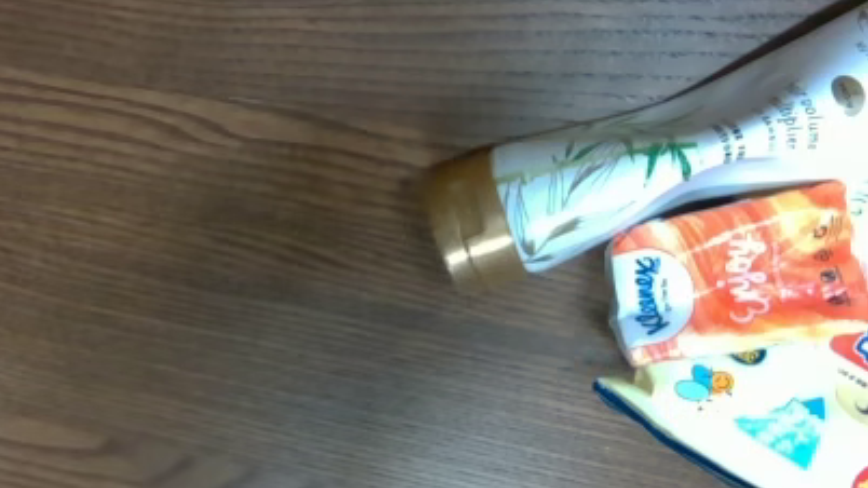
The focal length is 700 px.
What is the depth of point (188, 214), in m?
0.298
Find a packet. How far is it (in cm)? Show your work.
Pixel: (739, 279)
Opposite edges: (718, 208), (748, 349)
Span in pixels = sqrt((748 - 718)^2 + (349 - 208)^2) = 144 px
Actual span ≈ 4.9 cm
Depth = focal length * actual span / span in pixels = 700 * 4.9 / 144 = 23.8 cm
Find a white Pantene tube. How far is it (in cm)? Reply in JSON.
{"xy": [845, 109], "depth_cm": 20.1}
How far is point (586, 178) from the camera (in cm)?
22.1
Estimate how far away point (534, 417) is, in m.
0.303
